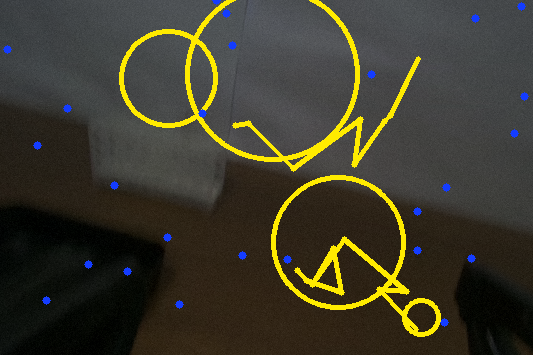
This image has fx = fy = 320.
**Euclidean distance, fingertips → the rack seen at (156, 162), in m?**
~0.410 m

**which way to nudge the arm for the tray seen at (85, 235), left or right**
left

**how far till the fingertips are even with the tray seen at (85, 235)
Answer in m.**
~0.186 m

